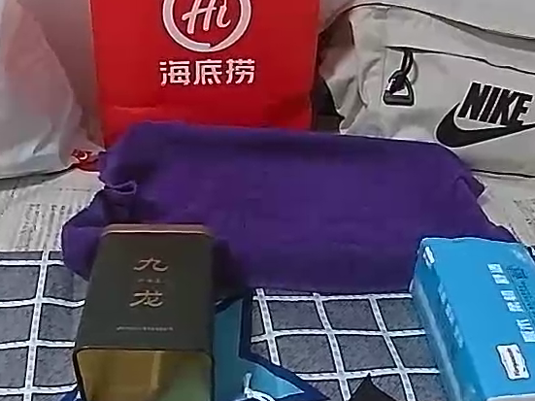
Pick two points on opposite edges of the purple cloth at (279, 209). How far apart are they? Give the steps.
Real size ≈ 34.0 cm
Edge pixels: (95, 197), (495, 225)
Size in the image = √((495 - 95)² + (225 - 197)²) = 401 px
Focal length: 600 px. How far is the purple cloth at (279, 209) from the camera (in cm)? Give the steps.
Depth = focal length · real size / size in the image = 600 · 34.0 / 401 = 50.9 cm
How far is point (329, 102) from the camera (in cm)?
67.0
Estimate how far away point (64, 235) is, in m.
0.411
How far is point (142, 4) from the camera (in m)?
0.523
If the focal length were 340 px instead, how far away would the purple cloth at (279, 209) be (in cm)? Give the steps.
Depth = focal length · real size / size in the image = 340 · 34.0 / 401 = 28.8 cm
